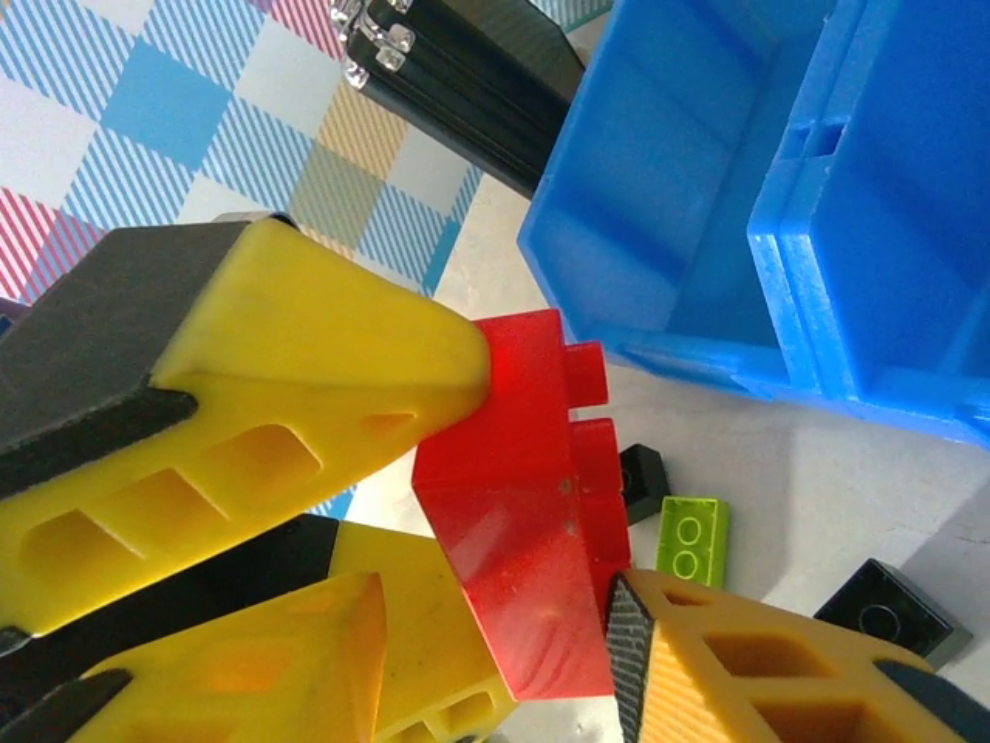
Suppose the right side of the image were blacked out. Would the lime green lego @ (692, 553) be hidden? Answer: yes
If the lime green lego @ (692, 553) rolls and bumps the red lego @ (517, 486), does the red lego @ (517, 486) get pushed left or right as the camera sees it? Answer: left
